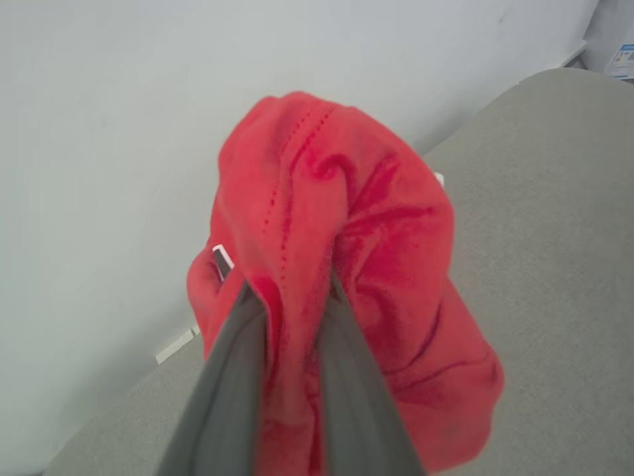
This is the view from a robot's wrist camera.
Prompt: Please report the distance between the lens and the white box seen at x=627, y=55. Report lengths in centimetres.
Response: 87 cm

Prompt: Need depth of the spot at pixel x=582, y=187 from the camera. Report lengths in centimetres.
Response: 46 cm

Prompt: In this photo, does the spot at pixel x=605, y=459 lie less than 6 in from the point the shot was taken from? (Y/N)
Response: N

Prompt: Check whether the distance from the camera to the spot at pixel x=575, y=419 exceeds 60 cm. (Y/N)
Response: N

